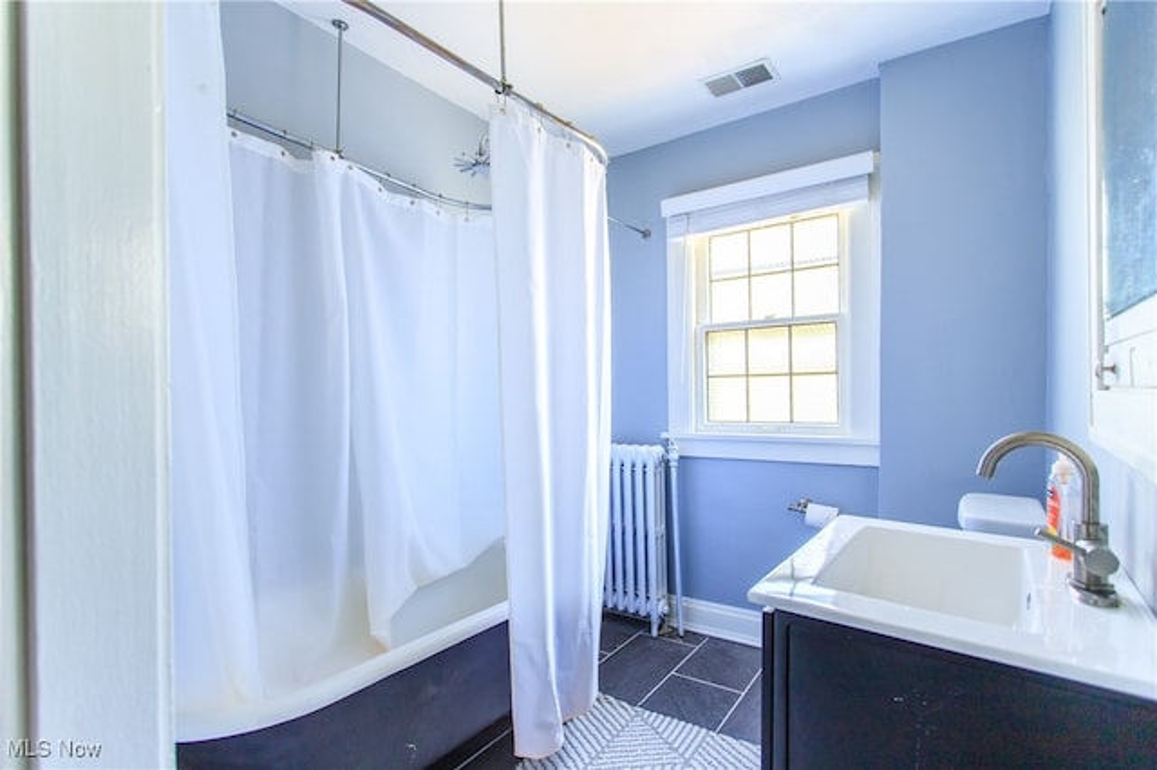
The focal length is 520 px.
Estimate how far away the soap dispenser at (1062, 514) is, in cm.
102.2
